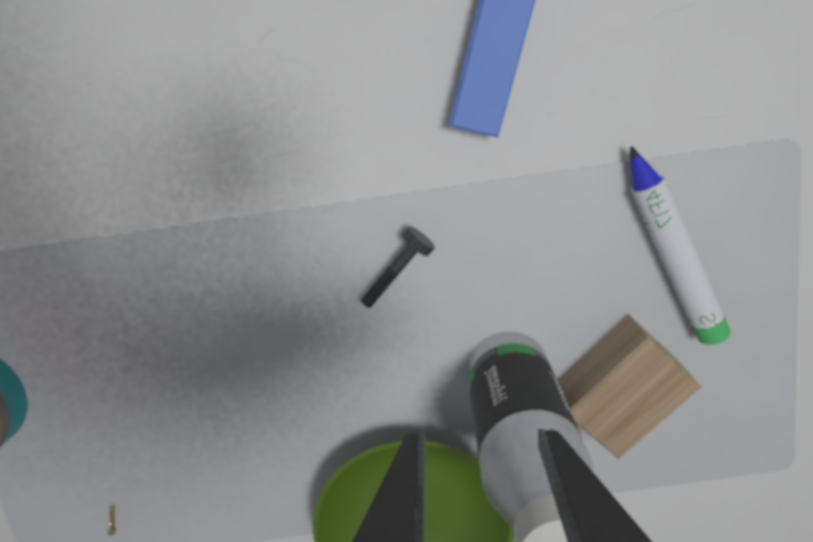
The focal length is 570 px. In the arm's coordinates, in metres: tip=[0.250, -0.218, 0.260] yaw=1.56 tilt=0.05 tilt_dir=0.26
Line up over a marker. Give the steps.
Marker: pixel (677, 251)
Going straight down, the gripper lands at: (448, 232)
Error right in the picture ≈ 0.121 m
Error up in the picture ≈ -0.010 m
Picture right, in the arm's axes = (cos(yaw), sin(yaw)) = (cos(1.56), sin(1.56)) = (0.011, 1.000)
Picture up, in the arm's axes = (-sin(yaw), cos(yaw)) = (-1.000, 0.011)
Move = error right × picture right + error up × picture up = 0.121 × (0.011, 1.000) + (-0.010) × (-1.000, 0.011) = (0.011, 0.121) m
Goal = tip + move = (0.250, -0.218) + (0.011, 0.121) = (0.261, -0.097) m
Length of the move = √(0.011² + 0.121²) = 0.121 m
Lined up before moving (within 0.02 m)? 0.121 ≥ 0.02, so no
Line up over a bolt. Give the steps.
Bolt: pixel (399, 263)
Going straight down, the gripper lands at: (448, 232)
Error right in the picture ≈ -0.027 m
Error up in the picture ≈ -0.013 m
Picture right, in the arm's axes = (cos(yaw), sin(yaw)) = (cos(1.56), sin(1.56)) = (0.011, 1.000)
Picture up, in the arm's axes = (-sin(yaw), cos(yaw)) = (-1.000, 0.011)
Move = error right × picture right + error up × picture up = -0.027 × (0.011, 1.000) + (-0.013) × (-1.000, 0.011) = (0.013, -0.027) m
Goal = tip + move = (0.250, -0.218) + (0.013, -0.027) = (0.263, -0.245) m
Length of the move = √(0.013² + (-0.027)²) = 0.030 m
Lined up before moving (within 0.02 m)? 0.030 ≥ 0.02, so no
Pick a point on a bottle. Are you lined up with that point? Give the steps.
Bottle: pixel (509, 445)
Going straight down, the gripper lands at: (448, 232)
Error right in the picture ≈ 0.020 m
Error up in the picture ≈ -0.068 m
Picture right, in the arm's axes = (cos(yaw), sin(yaw)) = (cos(1.56), sin(1.56)) = (0.011, 1.000)
Picture up, in the arm's axes = (-sin(yaw), cos(yaw)) = (-1.000, 0.011)
Move = error right × picture right + error up × picture up = 0.020 × (0.011, 1.000) + (-0.068) × (-1.000, 0.011) = (0.068, 0.019) m
Goal = tip + move = (0.250, -0.218) + (0.068, 0.019) = (0.318, -0.199) m
Length of the move = √(0.068² + 0.019²) = 0.071 m
Lined up (within 0.02 m)? 0.071 ≥ 0.02, so no
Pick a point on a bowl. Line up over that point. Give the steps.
Bowl: pixel (450, 511)
Going straight down, the gripper lands at: (448, 232)
Error right in the picture ≈ -0.003 m
Error up in the picture ≈ -0.183 m
Picture right, in the arm's axes = (cos(yaw), sin(yaw)) = (cos(1.56), sin(1.56)) = (0.011, 1.000)
Picture up, in the arm's axes = (-sin(yaw), cos(yaw)) = (-1.000, 0.011)
Move = error right × picture right + error up × picture up = -0.003 × (0.011, 1.000) + (-0.183) × (-1.000, 0.011) = (0.183, -0.005) m
Goal = tip + move = (0.250, -0.218) + (0.183, -0.005) = (0.433, -0.223) m
Length of the move = √(0.183² + (-0.005)²) = 0.183 m
Lined up before moving (within 0.02 m)? 0.183 ≥ 0.02, so no
